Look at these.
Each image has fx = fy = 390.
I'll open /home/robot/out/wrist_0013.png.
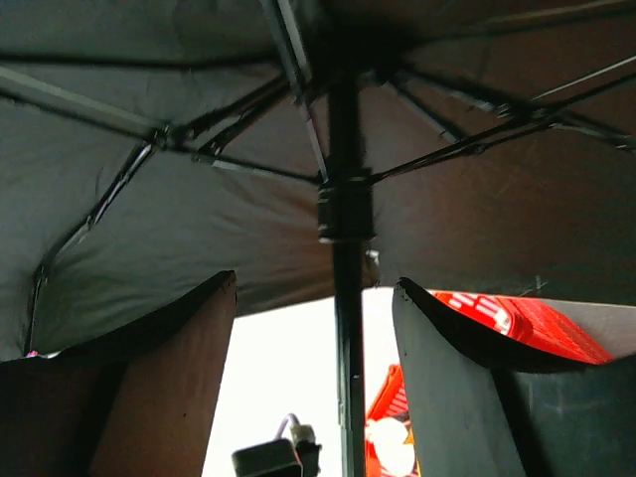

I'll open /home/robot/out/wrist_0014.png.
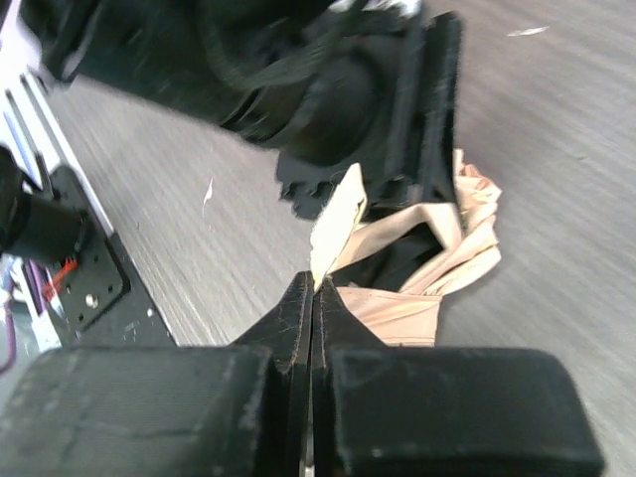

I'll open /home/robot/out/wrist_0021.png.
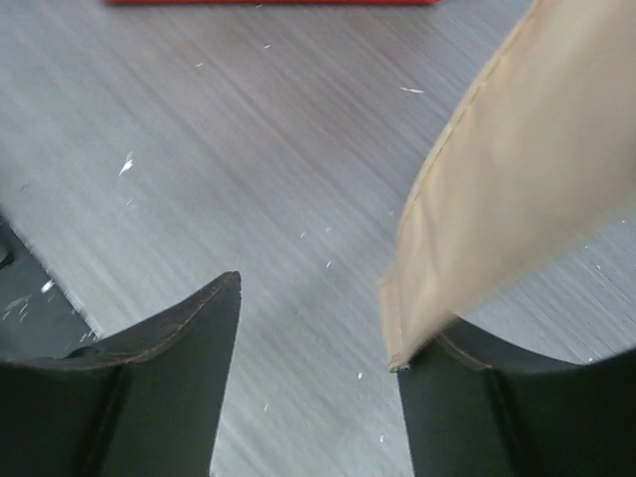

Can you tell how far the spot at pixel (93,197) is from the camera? 327 millimetres.
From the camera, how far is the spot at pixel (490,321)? 339 millimetres.
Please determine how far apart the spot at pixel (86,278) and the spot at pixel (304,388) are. 194 millimetres.
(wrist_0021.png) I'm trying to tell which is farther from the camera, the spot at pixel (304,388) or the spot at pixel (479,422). The spot at pixel (304,388).
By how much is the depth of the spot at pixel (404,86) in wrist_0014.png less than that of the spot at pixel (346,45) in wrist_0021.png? 258 millimetres.
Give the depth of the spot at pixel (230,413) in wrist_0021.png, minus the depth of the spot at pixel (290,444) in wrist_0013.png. 45 millimetres.
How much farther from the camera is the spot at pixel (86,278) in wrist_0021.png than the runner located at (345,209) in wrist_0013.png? 143 millimetres.
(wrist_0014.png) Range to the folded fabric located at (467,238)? 235 millimetres.
